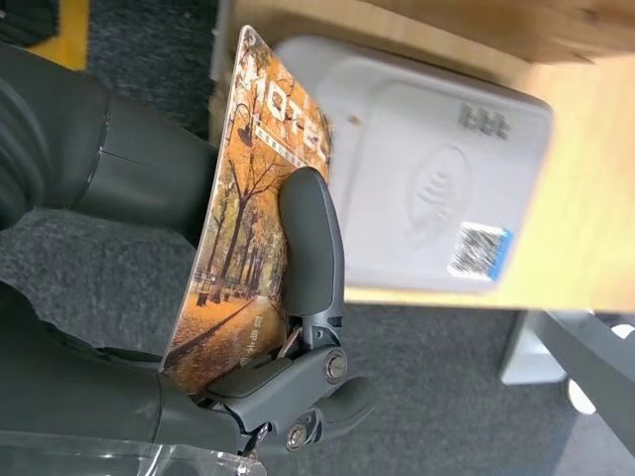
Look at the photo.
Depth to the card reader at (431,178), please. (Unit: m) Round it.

Around 0.17 meters

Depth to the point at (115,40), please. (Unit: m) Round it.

Around 0.68 meters

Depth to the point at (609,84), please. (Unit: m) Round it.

Around 0.23 meters

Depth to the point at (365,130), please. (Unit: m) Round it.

Around 0.15 meters

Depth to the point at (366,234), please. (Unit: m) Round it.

Around 0.17 meters

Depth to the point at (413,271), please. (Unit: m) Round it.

Around 0.18 meters

